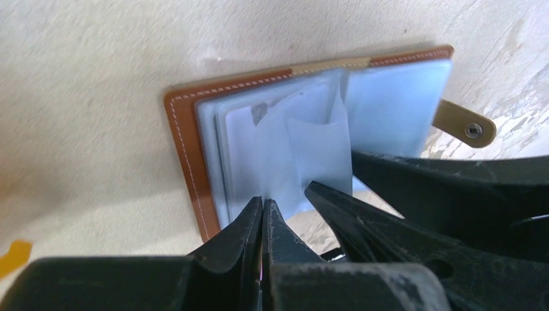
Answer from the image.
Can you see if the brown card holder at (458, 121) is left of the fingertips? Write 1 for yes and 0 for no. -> 0
